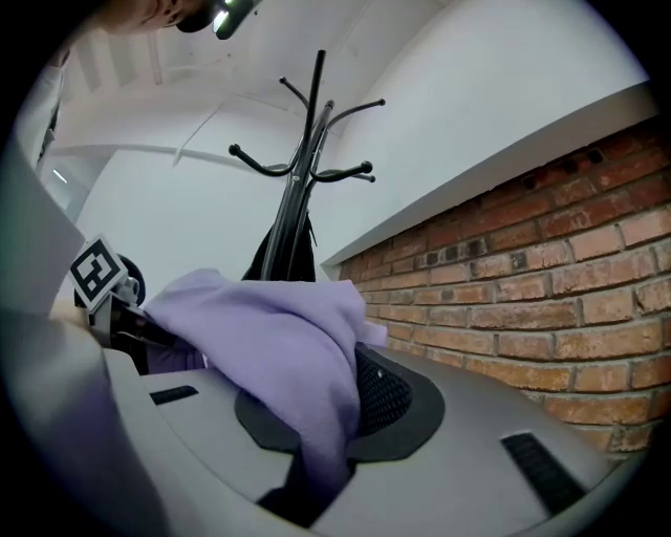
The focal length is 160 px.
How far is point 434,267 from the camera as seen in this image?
436mm

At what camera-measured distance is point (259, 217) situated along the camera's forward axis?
109.1 cm

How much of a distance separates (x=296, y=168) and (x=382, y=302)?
21.68 inches

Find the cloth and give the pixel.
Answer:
(278, 342)

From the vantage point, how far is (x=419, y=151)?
1.232 feet

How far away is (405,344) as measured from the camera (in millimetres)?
463

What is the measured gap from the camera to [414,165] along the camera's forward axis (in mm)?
391

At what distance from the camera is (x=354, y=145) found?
99.1 cm

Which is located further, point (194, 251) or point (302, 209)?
point (194, 251)

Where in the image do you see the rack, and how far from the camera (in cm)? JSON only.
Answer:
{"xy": [303, 169], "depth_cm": 25.8}

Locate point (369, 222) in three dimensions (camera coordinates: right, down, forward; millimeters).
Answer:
(106, -163, 563)

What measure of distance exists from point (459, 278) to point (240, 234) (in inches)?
49.13

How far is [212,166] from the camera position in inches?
37.88

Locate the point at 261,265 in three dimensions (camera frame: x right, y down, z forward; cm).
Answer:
(-13.7, -0.3, 25.8)

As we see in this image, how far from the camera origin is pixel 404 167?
436 millimetres

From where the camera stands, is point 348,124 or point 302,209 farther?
point 348,124

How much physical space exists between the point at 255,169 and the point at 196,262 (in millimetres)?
1042

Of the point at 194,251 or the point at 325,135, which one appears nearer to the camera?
the point at 325,135

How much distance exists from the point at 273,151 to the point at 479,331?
1.766 metres
